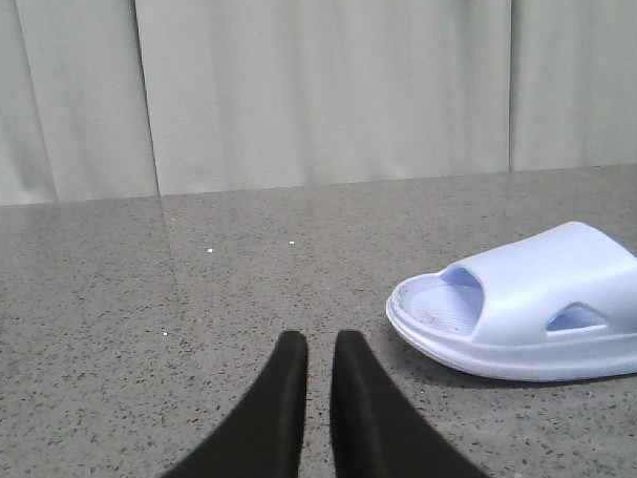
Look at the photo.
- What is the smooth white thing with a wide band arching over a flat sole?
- A slipper, or slide sandal
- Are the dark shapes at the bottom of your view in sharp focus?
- No, they are blurry, while the speckled surface looks sharper.
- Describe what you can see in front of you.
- A white slipper lies on a speckled grey-brown surface, towards the right of the view. Behind the surface hangs a pale, curtain-like backdrop with vertical folds. Dark, blurry shapes that look like part of the gripper poke up from the bottom edge.
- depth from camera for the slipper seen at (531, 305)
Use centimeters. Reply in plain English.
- The depth is 26.1 cm.
